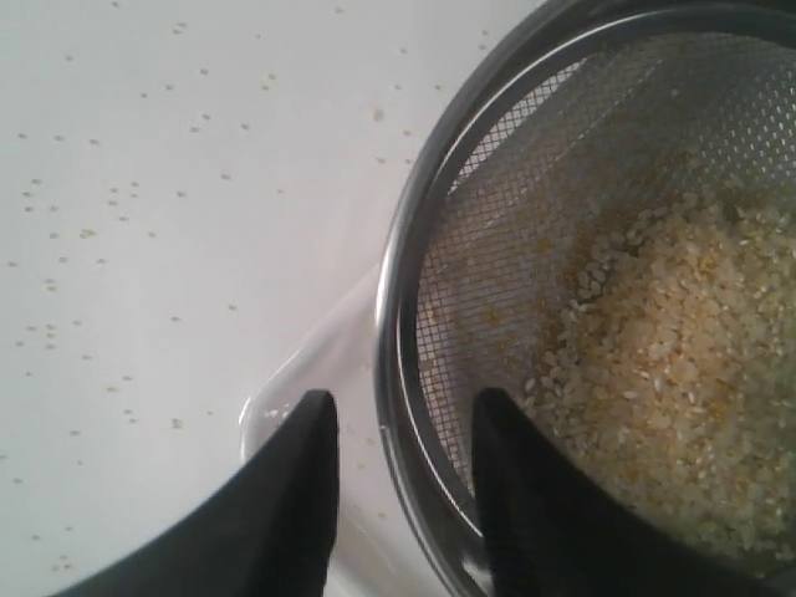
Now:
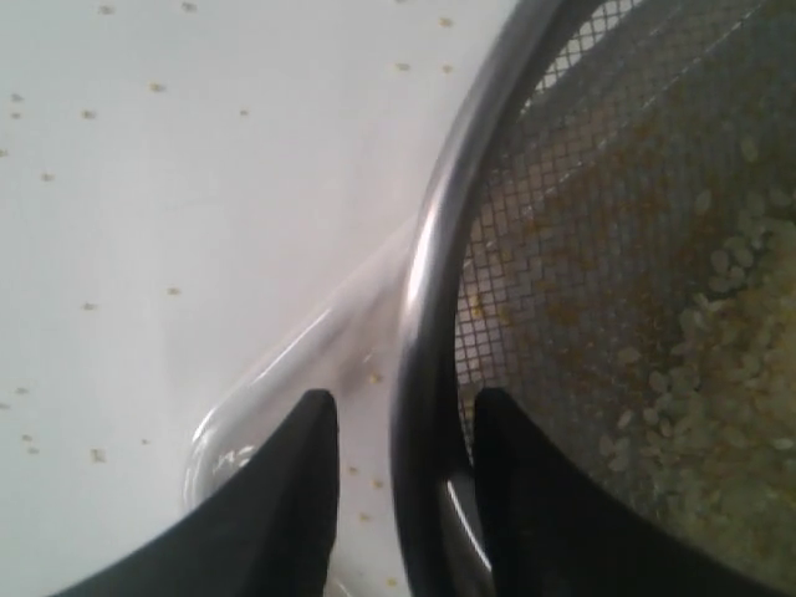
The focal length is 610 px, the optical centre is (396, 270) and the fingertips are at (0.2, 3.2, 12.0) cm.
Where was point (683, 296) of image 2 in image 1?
[564, 301]
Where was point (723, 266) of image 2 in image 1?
[585, 282]
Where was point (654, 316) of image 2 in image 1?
[549, 316]
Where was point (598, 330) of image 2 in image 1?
[514, 327]
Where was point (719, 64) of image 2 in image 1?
[579, 154]
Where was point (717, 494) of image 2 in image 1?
[595, 435]
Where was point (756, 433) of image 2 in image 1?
[614, 389]
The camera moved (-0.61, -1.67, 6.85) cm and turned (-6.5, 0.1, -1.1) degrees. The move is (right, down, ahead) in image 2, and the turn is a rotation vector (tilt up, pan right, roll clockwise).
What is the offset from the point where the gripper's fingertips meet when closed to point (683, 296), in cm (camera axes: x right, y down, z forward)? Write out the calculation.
In image 1: (564, 301)
Lens distortion: small
Without the rotation = (564, 301) rotated by (6.5, -0.1, 1.1) degrees = (563, 235)
Disparity in x = 563 − 683 = -120 px
Pixels from centre = 563 − 396 = 167 px
Depth = (focal length × move right − pixels from centre × move ahead) ÷ disparity = (610 × (-0.61) − 167 × 6.85) ÷ (-120) = (-372.1 − 1143.95) ÷ (-120) = -1516.05 ÷ (-120) = 12.6 cm
Right of the camera = (x − centre x) × depth ÷ focal length = (683 − 396) × 12.6 ÷ 610 = 5.9 cm
Down from the camera = (y − centre y) × depth ÷ focal length = (296 − 270) × 12.6 ÷ 610 = 0.5 cm
From the fingertips = (right, down, depth) − fingertips = (5.9, 0.5, 12.6) − (0.2, 3.2, 12.0) = (5.7, -2.7, 0.6) cm
Between the fingers? no
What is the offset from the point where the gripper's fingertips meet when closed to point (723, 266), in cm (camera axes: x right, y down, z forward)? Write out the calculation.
In image 1: (585, 282)
Lens distortion: small
Without the rotation = (585, 282) rotated by (6.5, -0.1, 1.1) degrees = (585, 216)
Disparity in x = 585 − 723 = -138 px
Pixels from centre = 585 − 396 = 189 px
Depth = (focal length × move right − pixels from centre × move ahead) ÷ disparity = (610 × (-0.61) − 189 × 6.85) ÷ (-138) = (-372.1 − 1294.65) ÷ (-138) = -1666.75 ÷ (-138) = 12.1 cm
Right of the camera = (x − centre x) × depth ÷ focal length = (723 − 396) × 12.1 ÷ 610 = 6.5 cm
Down from the camera = (y − centre y) × depth ÷ focal length = (266 − 270) × 12.1 ÷ 610 = -0.1 cm
From the fingertips = (right, down, depth) − fingertips = (6.5, -0.1, 12.1) − (0.2, 3.2, 12.0) = (6.3, -3.3, 0.1) cm
Between the fingers? no
